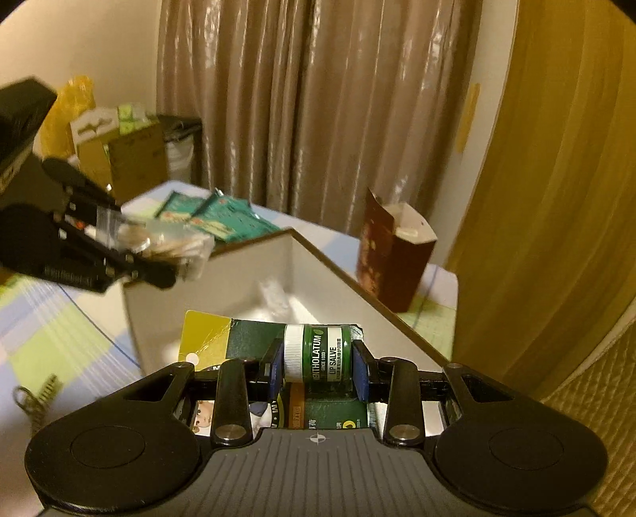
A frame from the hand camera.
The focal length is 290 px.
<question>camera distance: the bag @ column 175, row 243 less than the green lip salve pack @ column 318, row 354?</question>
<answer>No</answer>
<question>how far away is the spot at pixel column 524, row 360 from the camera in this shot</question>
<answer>0.633 m</answer>
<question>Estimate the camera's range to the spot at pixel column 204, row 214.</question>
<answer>0.594 m</answer>
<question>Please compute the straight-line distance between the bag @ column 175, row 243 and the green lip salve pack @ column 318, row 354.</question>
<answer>0.128 m</answer>
